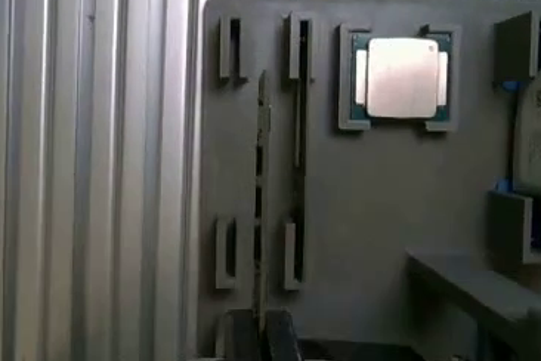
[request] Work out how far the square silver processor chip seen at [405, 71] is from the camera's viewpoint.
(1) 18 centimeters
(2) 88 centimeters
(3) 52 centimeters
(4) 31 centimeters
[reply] (4)
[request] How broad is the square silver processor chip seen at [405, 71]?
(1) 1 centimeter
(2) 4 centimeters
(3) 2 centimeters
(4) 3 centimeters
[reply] (2)
